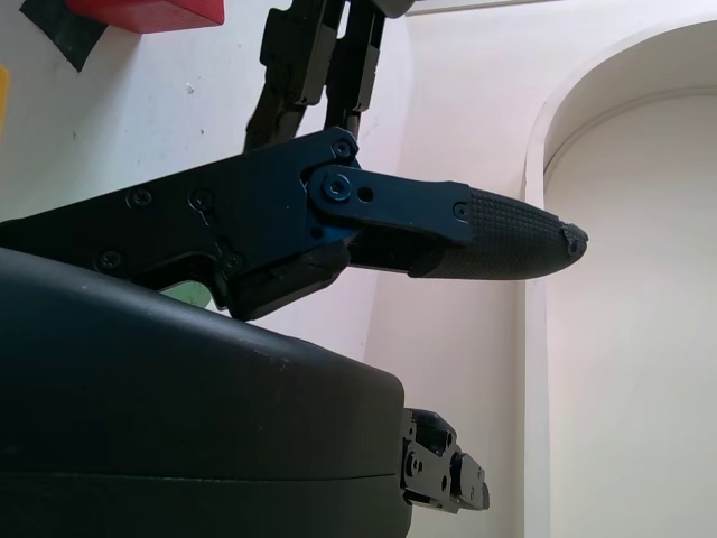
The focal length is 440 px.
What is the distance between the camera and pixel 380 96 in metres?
0.685

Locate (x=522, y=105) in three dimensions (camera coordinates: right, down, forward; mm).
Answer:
(306, -325, 867)

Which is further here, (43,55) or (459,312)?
(459,312)

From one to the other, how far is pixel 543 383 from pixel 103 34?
1.672ft

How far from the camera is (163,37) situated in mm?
241

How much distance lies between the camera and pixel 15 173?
17.0cm

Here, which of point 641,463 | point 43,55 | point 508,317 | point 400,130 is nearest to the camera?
point 43,55

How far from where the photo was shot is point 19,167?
0.171 m

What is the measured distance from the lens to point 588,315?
23.42 inches

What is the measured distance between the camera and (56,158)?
18.5cm

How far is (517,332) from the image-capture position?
615 millimetres

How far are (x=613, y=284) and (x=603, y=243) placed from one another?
66 mm

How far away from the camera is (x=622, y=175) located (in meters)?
0.677

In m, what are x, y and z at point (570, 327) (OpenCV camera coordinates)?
(0.275, 0.078, 0.594)

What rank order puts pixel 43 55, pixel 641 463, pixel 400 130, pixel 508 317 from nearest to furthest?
pixel 43 55 → pixel 641 463 → pixel 508 317 → pixel 400 130

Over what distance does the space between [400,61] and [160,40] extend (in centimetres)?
63.3

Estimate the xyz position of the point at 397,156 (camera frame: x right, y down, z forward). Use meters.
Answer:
(0.053, -0.208, 0.807)

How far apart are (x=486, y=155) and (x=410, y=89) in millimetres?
214

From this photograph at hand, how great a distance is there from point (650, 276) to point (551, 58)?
1.770ft

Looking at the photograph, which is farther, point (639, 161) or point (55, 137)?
point (639, 161)

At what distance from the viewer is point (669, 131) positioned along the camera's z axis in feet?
2.248

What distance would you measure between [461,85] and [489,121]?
0.120 m

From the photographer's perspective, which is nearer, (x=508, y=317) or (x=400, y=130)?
(x=508, y=317)
